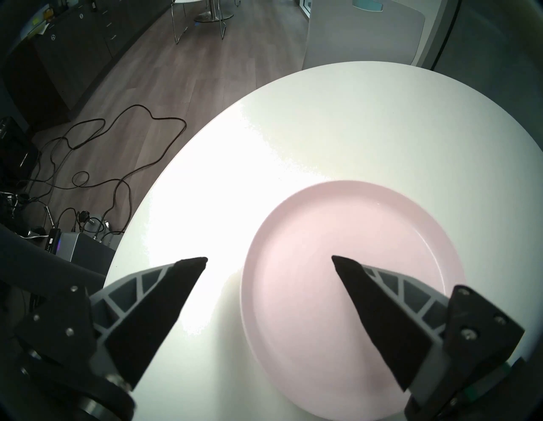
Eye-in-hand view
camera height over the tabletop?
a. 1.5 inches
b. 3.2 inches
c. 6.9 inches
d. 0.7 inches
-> c
